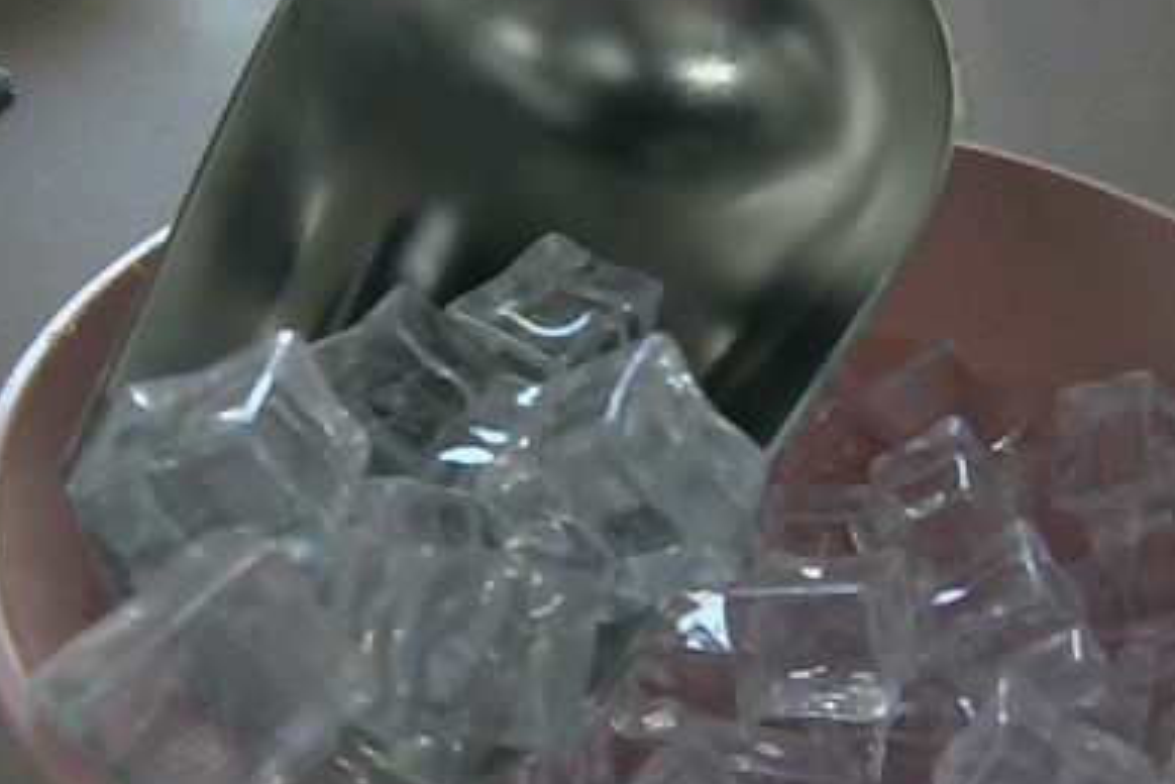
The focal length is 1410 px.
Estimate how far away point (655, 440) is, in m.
0.18
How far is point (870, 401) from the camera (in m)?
0.27
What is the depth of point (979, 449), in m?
0.26
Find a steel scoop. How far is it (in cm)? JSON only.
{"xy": [628, 34], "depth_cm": 22.4}
